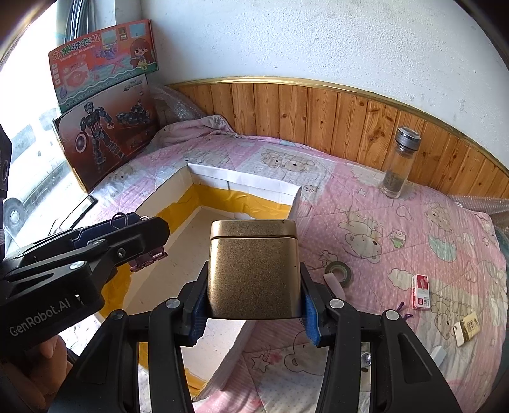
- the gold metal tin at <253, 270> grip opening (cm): 4.5
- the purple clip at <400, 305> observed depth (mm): 233
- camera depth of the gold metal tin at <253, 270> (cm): 9.1
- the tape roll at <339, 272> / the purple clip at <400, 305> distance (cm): 13.3
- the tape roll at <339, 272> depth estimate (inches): 12.0
